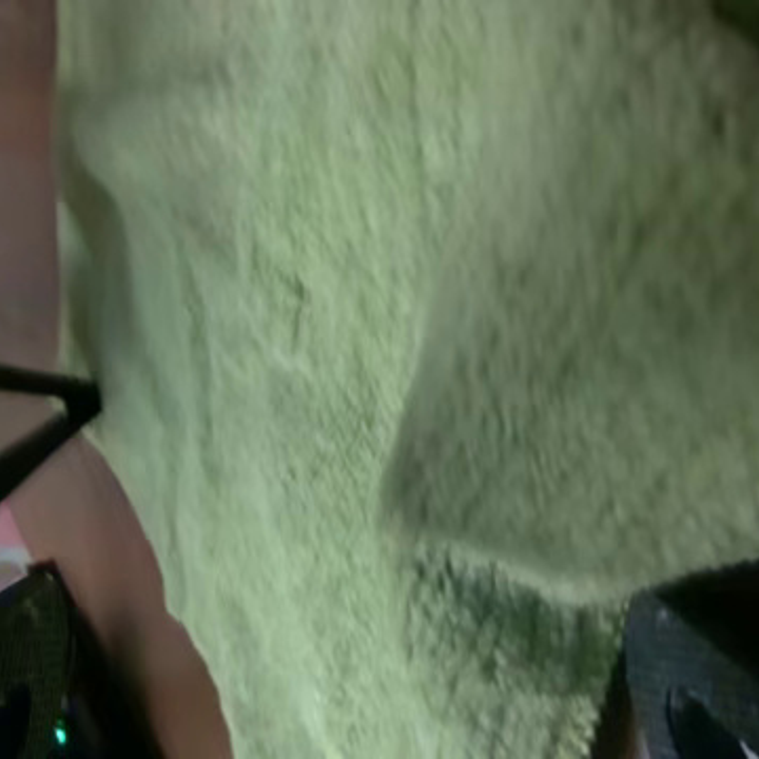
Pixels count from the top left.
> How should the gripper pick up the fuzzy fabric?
Pinch a raised fold or a loose edge of the fabric and lift it gently.
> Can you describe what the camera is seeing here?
A soft, fuzzy pale green fabric fills most of the view, with a fold on the right side. It lies on a smooth reddish-brown surface that shows along the left. Dark gripper parts appear in the bottom corners, and a black angled object pokes in from the left edge.
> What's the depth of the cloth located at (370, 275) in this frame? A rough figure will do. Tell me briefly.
13 centimetres from the camera.
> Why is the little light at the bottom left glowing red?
It's actually glowing green.
